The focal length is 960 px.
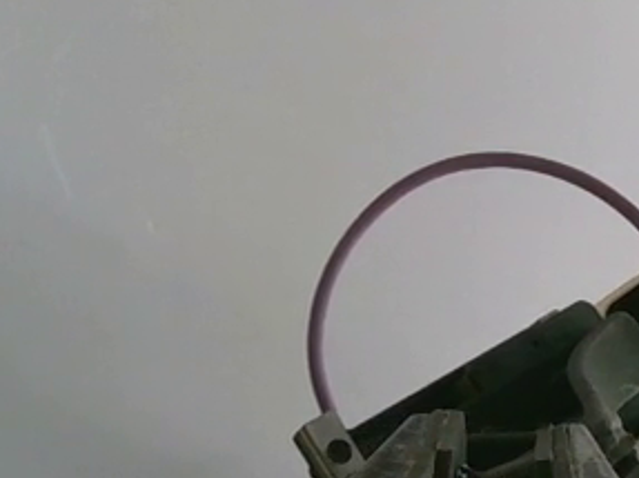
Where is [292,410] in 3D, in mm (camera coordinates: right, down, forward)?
(-18, 143, 821)

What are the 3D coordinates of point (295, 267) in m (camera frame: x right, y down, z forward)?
(-0.015, 0.024, 0.811)

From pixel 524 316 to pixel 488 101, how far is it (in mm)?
192

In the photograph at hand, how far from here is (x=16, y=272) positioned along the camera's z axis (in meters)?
0.791

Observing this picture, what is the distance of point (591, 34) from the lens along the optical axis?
2.690 ft

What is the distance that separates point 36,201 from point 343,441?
0.597m

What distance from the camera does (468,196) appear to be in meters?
0.820

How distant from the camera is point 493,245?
0.825 metres

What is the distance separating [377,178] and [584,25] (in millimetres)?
228

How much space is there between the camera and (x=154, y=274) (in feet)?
2.628

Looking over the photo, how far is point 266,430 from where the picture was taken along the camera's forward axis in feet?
2.691

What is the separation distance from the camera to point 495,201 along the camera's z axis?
0.823m

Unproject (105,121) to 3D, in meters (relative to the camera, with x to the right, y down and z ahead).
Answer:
(-0.154, -0.089, 0.788)

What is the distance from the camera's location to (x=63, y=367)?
801 millimetres

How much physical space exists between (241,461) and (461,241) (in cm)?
25.9

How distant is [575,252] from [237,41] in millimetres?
334

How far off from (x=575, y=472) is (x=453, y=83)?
2.386ft

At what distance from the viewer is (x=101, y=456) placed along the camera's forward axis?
0.810 m
